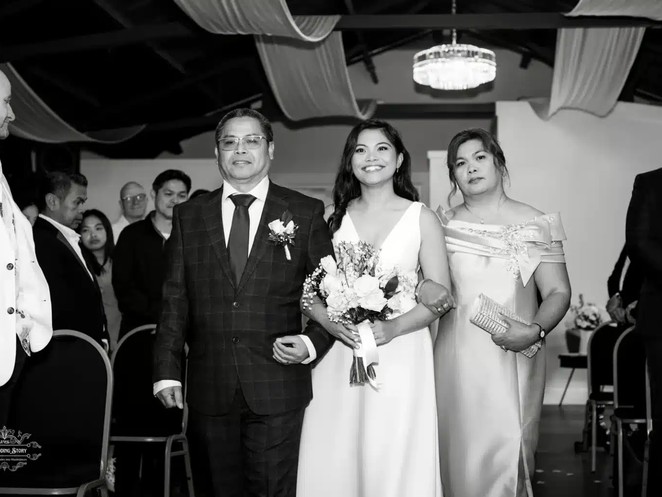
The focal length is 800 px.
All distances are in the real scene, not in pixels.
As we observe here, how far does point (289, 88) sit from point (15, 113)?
10.1 feet

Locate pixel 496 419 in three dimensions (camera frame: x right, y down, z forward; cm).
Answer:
(65, 67, 314)

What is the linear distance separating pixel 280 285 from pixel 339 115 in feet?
26.7

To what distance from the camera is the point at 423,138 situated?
48.2 ft

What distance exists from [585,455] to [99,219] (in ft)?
13.6

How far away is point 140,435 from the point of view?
12.6 feet

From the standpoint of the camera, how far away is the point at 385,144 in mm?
2992

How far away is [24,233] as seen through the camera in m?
2.75

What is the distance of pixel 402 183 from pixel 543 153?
8025 mm

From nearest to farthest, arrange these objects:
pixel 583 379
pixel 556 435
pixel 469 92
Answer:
pixel 556 435 → pixel 583 379 → pixel 469 92

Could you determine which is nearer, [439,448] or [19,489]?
[19,489]

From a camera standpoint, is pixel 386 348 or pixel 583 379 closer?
pixel 386 348

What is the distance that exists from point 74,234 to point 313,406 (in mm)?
1849

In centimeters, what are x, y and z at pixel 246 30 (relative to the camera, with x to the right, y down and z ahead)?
(-70, -181, 666)

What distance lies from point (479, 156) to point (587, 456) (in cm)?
377

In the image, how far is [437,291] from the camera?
2779 millimetres

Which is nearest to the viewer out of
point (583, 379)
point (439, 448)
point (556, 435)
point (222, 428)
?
point (222, 428)

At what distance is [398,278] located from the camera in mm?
2719

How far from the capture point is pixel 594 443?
549cm

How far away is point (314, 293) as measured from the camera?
2.67m

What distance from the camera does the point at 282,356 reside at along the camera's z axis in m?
2.55

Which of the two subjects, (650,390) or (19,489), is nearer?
(19,489)

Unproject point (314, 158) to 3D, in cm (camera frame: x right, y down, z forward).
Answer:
(-30, -161, 1448)
